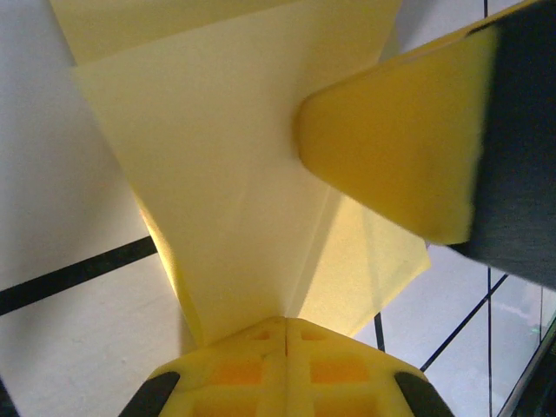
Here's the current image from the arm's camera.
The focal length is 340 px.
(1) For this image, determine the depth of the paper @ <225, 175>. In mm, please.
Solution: 79
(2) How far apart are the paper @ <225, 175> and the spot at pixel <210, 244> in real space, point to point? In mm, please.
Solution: 16
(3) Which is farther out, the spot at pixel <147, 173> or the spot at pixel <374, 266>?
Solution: spot at pixel <374, 266>
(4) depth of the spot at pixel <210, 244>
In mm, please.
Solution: 79
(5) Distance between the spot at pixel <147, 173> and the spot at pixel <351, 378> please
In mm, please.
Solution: 60
